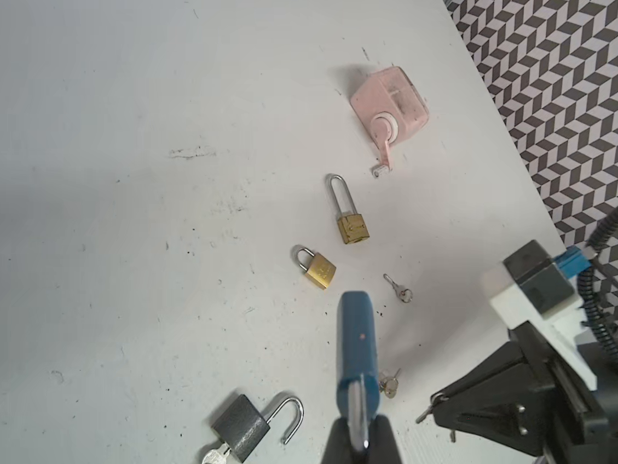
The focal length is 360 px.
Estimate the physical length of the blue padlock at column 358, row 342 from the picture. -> roughly 43 millimetres
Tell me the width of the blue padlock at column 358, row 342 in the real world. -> roughly 10 millimetres
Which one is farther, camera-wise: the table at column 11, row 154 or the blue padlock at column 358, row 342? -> the table
